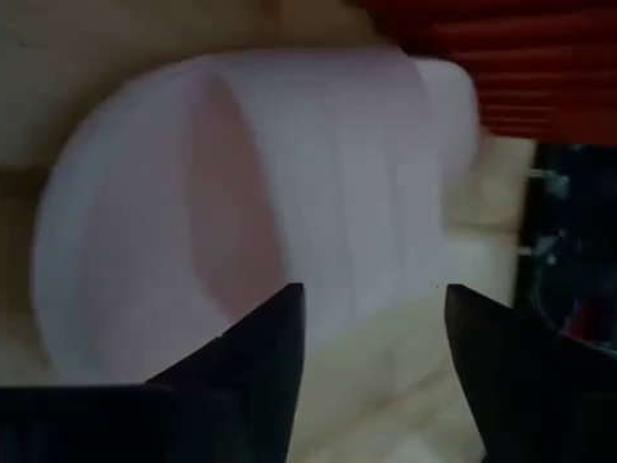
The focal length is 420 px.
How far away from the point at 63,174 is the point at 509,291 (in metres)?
0.588

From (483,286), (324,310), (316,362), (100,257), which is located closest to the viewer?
(100,257)

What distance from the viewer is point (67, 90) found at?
0.399ft

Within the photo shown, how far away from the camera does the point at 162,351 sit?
0.124 metres

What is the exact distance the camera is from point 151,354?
0.402 feet

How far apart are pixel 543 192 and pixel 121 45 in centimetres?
56.0

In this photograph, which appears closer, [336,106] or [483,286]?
[336,106]

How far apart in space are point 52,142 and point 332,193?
0.265 feet

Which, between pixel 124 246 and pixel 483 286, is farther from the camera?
pixel 483 286

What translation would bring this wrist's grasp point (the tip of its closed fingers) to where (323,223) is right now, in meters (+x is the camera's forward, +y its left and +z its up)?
(0.023, 0.013, 0.023)

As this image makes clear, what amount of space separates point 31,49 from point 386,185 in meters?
0.109

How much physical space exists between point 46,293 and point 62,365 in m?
0.020

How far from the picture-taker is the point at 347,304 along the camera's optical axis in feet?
0.477

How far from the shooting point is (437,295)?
35.8cm

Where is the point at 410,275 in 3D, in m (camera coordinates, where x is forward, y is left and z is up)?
(0.162, -0.040, -0.018)

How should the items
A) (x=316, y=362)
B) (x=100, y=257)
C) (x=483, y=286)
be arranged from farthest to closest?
1. (x=483, y=286)
2. (x=316, y=362)
3. (x=100, y=257)

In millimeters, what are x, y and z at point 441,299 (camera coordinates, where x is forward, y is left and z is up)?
(370, -121, -61)

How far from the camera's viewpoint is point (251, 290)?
128 millimetres

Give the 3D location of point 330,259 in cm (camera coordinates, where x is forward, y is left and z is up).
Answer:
(13.6, -0.8, -0.9)

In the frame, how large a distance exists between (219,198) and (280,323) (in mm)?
52

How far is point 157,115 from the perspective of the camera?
11.3cm

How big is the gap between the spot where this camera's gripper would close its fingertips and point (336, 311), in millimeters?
36

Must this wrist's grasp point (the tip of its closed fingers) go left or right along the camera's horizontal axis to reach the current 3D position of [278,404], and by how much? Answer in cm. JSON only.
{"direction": "left", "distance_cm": 2.4}

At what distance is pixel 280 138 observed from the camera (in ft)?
0.391

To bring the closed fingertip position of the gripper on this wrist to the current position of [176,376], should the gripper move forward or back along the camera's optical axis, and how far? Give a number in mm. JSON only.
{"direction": "back", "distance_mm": 46}

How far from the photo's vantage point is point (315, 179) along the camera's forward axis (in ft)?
0.416

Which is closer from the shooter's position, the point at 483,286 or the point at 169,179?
the point at 169,179
